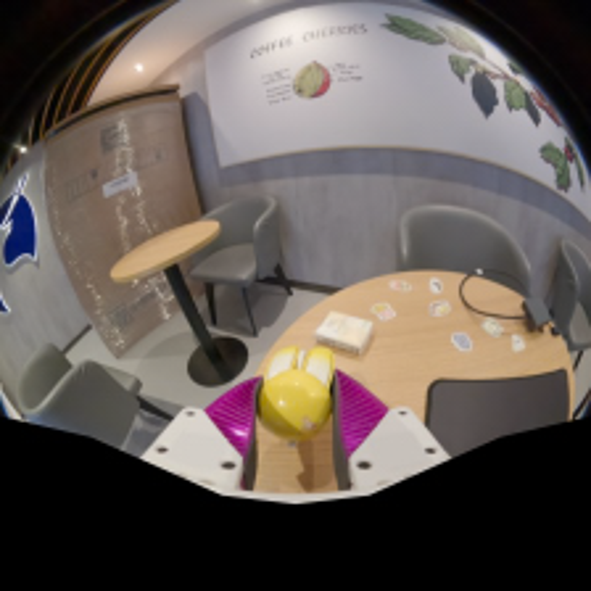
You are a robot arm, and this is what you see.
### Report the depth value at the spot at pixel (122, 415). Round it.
About 55 cm

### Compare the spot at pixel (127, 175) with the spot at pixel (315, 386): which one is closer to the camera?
The spot at pixel (315, 386)

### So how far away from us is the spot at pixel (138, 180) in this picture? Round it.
About 120 cm

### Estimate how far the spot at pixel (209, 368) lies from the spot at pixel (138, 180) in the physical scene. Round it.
About 140 cm

